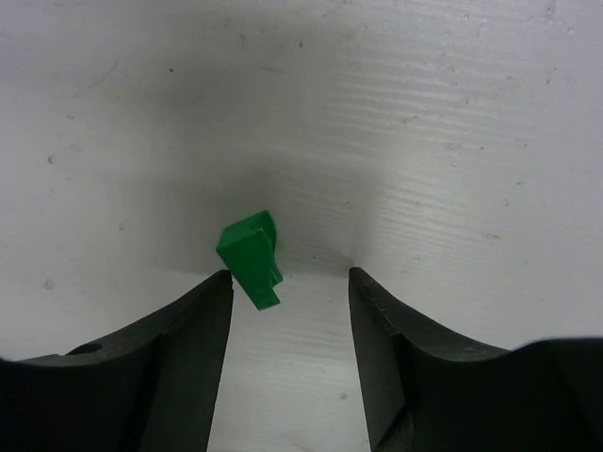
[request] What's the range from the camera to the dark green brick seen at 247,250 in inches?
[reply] The distance between the lens and the dark green brick seen at 247,250 is 5.2 inches.
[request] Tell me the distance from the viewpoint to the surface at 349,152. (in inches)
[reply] The z-distance from the camera to the surface at 349,152 is 5.1 inches.
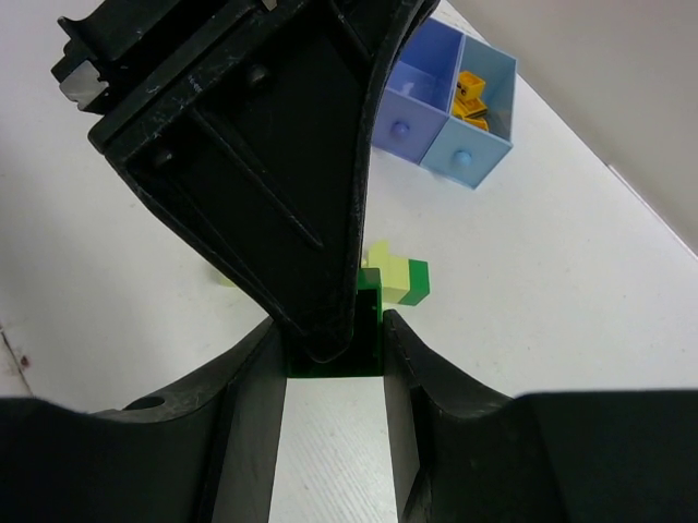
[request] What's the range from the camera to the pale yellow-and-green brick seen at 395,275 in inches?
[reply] The distance between the lens and the pale yellow-and-green brick seen at 395,275 is 14.8 inches.
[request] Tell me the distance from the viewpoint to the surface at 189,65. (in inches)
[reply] The z-distance from the camera to the surface at 189,65 is 3.7 inches.
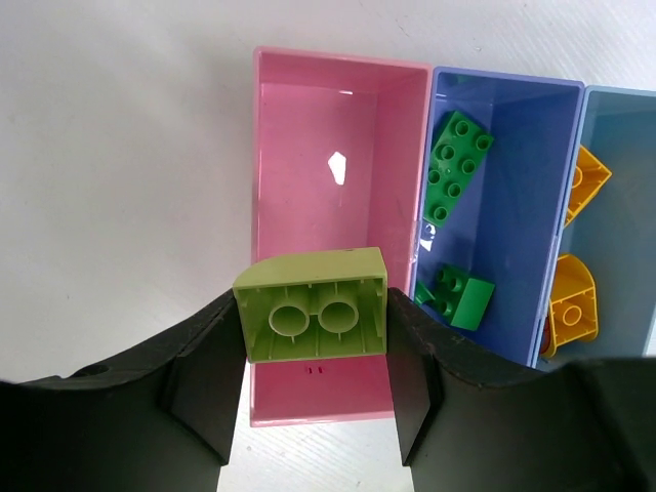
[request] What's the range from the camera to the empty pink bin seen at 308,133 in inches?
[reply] The distance between the lens and the empty pink bin seen at 308,133 is 9.1 inches.
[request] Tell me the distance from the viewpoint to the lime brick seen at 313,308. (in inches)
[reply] The z-distance from the camera to the lime brick seen at 313,308 is 5.2 inches.
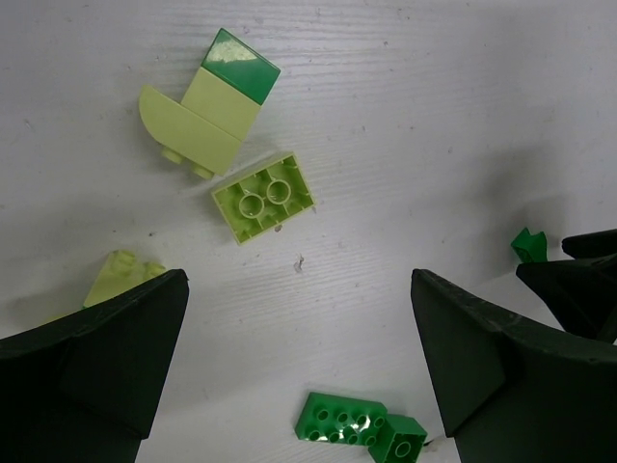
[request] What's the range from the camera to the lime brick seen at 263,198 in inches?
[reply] The distance between the lens and the lime brick seen at 263,198 is 7.9 inches.
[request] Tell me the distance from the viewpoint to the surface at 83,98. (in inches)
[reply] The z-distance from the camera to the surface at 83,98 is 6.9 inches.
